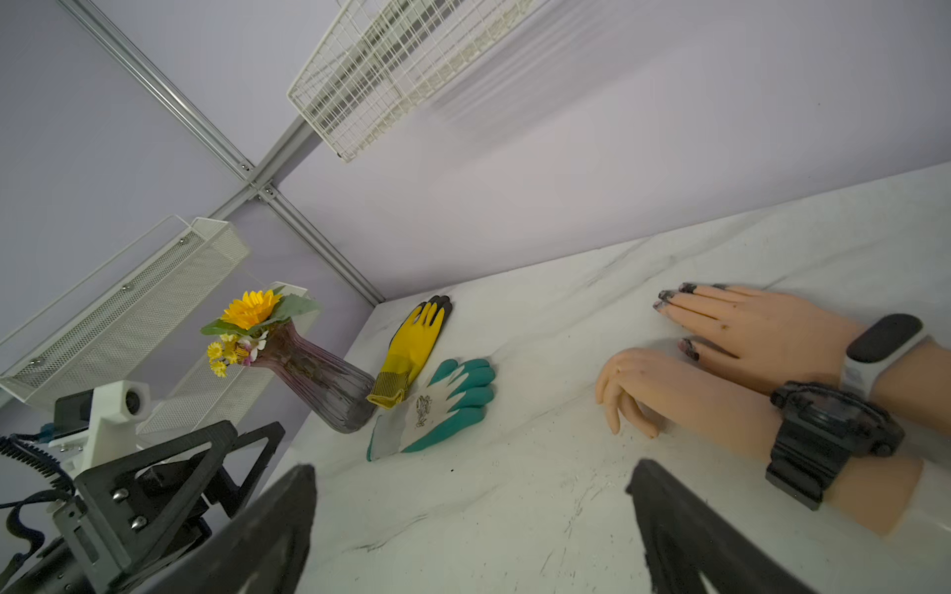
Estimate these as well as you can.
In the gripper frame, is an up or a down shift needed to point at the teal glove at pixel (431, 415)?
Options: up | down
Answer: down
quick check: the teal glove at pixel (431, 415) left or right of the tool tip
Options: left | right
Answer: left
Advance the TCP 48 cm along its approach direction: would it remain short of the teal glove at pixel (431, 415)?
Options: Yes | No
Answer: No
